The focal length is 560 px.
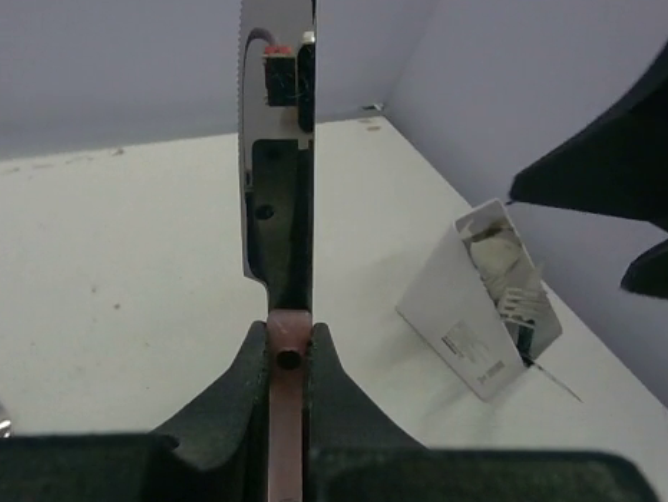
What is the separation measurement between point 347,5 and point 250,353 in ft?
2.344

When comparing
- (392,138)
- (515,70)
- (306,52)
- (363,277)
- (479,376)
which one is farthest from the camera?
(392,138)

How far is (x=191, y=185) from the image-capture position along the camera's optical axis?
0.636m

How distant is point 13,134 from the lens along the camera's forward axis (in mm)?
584

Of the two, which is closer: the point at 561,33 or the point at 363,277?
the point at 363,277

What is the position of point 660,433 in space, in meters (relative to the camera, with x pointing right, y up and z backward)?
(0.377, -0.211, -0.642)

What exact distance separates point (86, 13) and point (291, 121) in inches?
20.43

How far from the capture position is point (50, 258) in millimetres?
501

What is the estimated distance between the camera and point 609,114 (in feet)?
0.883

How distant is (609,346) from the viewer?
0.769 metres

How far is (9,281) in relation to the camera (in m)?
0.470

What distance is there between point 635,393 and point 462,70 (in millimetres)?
509

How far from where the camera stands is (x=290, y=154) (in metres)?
0.124

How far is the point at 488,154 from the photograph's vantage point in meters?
0.852

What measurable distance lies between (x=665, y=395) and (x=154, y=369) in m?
0.645

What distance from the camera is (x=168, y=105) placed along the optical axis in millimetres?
688

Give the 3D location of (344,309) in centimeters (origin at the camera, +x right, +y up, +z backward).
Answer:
(1.1, -6.2, -59.4)

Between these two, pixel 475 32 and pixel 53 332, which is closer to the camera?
pixel 53 332

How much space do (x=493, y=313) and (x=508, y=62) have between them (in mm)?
433

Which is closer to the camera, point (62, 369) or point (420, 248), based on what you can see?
point (62, 369)

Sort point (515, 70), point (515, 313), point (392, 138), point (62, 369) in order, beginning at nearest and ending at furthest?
point (62, 369)
point (515, 313)
point (515, 70)
point (392, 138)

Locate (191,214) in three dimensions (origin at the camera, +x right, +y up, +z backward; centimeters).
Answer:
(-15.5, 3.9, -60.5)

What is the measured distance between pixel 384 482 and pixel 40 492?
2.0 centimetres
